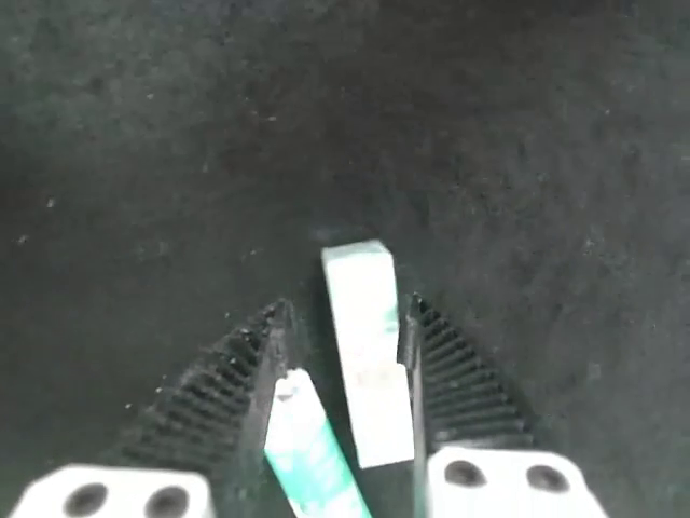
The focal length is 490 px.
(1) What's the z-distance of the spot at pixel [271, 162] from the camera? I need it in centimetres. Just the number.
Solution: 12.8
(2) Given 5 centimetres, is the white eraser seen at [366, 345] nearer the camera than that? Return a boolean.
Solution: false
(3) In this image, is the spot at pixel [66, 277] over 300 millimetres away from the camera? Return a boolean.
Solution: false
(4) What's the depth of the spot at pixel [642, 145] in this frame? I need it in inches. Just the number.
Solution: 5.3
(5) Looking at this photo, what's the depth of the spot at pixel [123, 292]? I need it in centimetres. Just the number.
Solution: 13.4
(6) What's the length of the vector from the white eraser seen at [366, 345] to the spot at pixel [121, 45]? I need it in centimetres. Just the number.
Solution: 9.6
